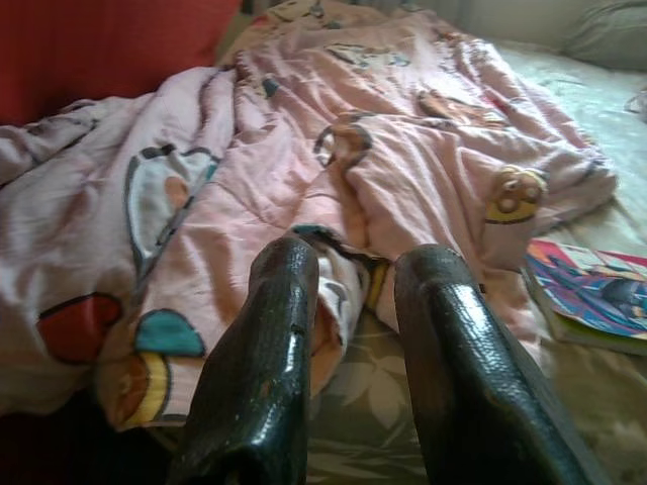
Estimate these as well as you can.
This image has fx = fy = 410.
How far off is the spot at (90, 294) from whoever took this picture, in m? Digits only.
0.304
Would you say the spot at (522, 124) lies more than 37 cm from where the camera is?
yes
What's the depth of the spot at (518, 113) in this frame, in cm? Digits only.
79.0
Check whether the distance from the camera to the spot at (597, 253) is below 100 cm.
yes
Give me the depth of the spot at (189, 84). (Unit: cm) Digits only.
55.0
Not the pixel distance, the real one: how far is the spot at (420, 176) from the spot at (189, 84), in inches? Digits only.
13.6
